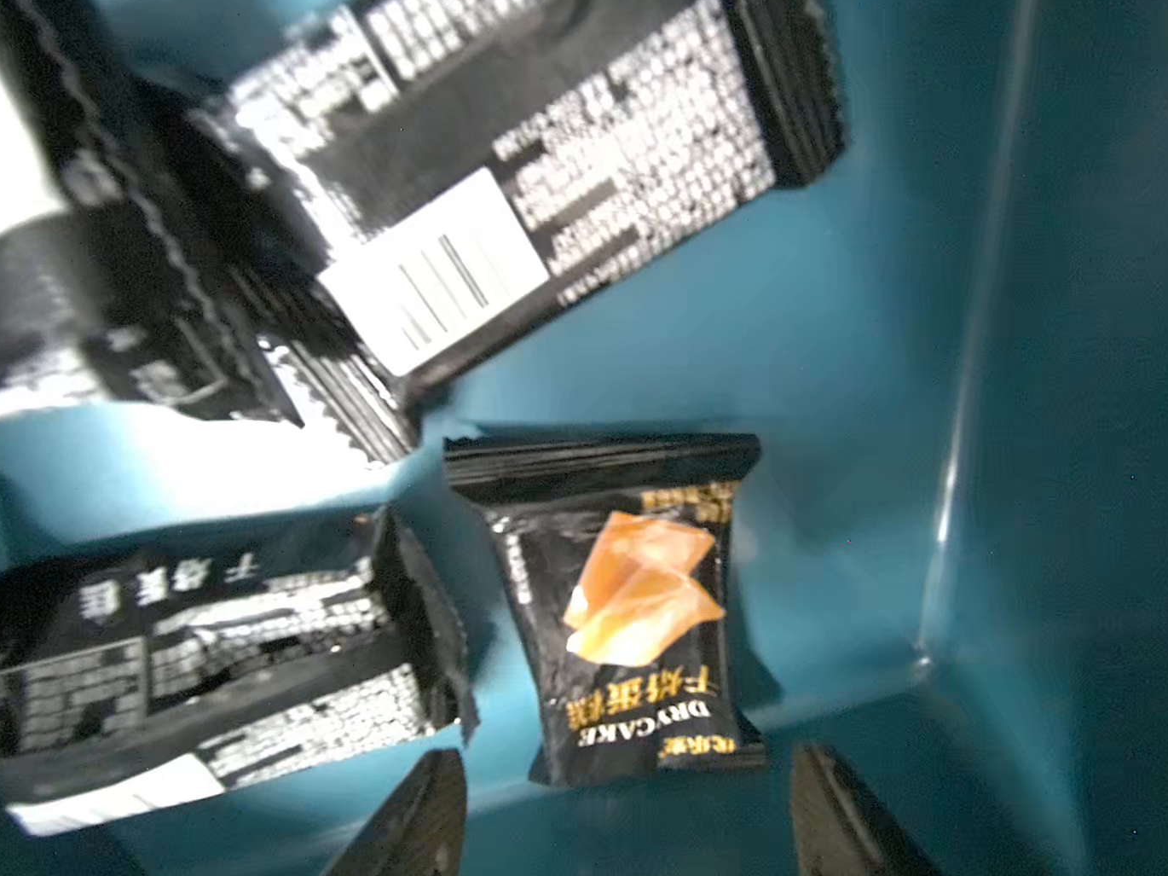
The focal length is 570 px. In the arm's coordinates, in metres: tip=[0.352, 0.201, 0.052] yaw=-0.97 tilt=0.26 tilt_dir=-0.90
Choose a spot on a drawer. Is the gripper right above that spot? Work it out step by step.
Drawer: at (862, 353)
Going straight down, the gripper lands at: (604, 647)
Gap right in the picture ~ 0.054 m
Gap up in the picture ~ 0.055 m
Picture right, in the arm's axes = (cos(yaw), sin(yaw)) = (cos(-0.97), sin(-0.97)) = (0.565, -0.825)
Picture up, in the arm's axes = (-sin(yaw), cos(yaw)) = (0.825, 0.565)
Move = gap right * picture right + gap up * picture up = 0.054 * (0.565, -0.825) + 0.055 * (0.825, 0.565) = (0.076, -0.013) m
New position = tip + move = (0.352, 0.201) + (0.076, -0.013) = (0.428, 0.188) m
Length of the move = sqrt(0.076**2 + (-0.013)**2) = 0.077 m
Lined up (within 0.02 m)? 0.077 >= 0.02, so no
